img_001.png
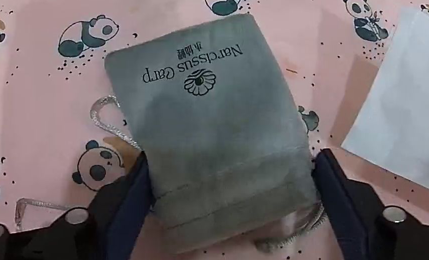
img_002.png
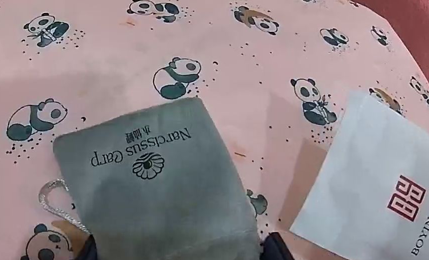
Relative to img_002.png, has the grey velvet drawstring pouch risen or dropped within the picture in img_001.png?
Risen.
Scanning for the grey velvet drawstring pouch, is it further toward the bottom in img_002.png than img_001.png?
Yes.
